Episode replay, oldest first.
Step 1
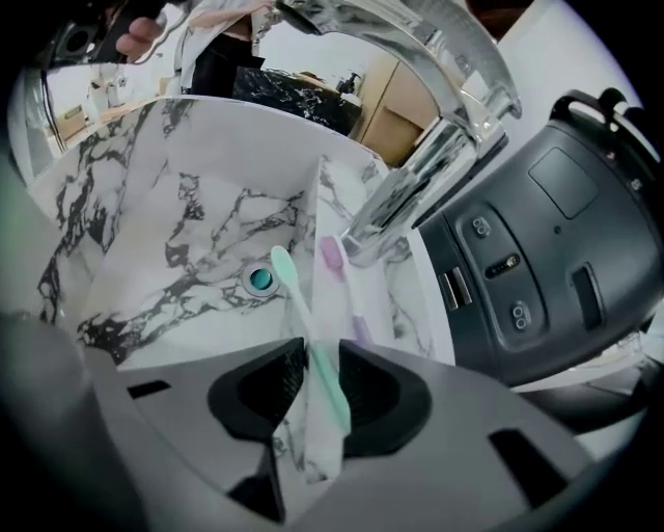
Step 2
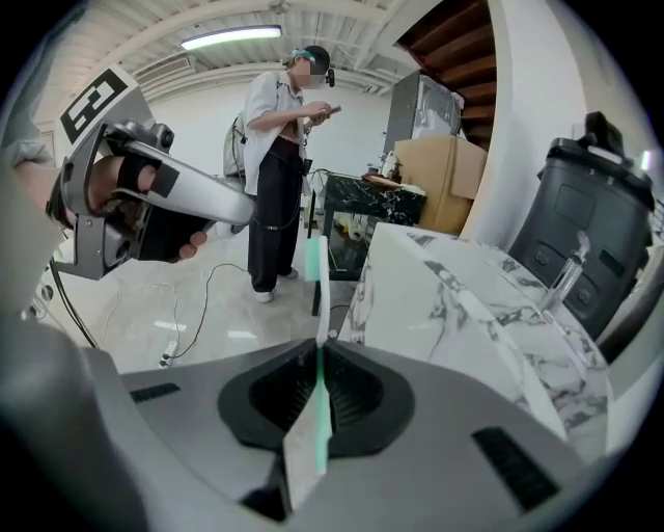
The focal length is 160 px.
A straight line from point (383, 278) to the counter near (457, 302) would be 122 mm long.
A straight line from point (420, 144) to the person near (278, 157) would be 735 mm long.
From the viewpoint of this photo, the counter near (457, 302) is 106 mm away.
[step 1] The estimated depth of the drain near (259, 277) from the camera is 234 mm.
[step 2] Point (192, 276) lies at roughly 1179 mm from the camera.
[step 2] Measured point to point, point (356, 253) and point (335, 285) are 379 mm apart.
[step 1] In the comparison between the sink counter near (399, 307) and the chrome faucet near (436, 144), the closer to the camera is the chrome faucet.
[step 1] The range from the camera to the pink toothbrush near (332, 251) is 135 mm.
